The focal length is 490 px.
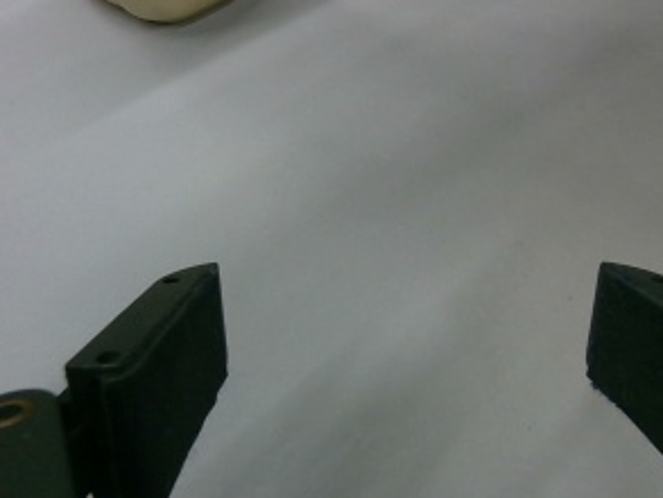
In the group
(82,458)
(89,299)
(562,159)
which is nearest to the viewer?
(82,458)

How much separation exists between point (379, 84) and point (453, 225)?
7.8 centimetres

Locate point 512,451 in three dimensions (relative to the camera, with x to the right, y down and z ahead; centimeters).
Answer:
(4.7, 5.2, 12.2)

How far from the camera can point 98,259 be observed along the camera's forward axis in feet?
0.529

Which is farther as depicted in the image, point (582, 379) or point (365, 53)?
point (365, 53)

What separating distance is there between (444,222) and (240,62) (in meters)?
0.119

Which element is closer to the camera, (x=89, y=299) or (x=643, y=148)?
(x=89, y=299)

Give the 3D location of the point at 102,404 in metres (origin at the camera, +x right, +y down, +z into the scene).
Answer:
(-0.029, 0.020, 0.065)

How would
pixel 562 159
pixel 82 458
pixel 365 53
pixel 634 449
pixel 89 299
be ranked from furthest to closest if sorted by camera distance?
pixel 365 53 → pixel 562 159 → pixel 89 299 → pixel 634 449 → pixel 82 458

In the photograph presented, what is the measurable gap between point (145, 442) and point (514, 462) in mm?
93

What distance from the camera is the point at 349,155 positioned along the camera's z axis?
0.605 feet

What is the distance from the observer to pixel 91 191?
17.8cm

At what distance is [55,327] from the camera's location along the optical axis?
0.148m

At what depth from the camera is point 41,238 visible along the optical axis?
16.7 centimetres

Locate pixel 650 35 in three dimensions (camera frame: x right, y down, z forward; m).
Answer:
(0.154, -0.103, 0.226)

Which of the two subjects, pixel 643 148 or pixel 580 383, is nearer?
pixel 580 383

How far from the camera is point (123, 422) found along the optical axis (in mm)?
66

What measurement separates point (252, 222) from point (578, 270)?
0.354 feet

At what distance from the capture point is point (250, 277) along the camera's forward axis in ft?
0.510

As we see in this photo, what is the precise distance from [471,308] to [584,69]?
0.138 meters

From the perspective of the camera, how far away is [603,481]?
0.385 ft

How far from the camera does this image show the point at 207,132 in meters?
0.194

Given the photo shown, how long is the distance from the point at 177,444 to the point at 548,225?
0.445ft
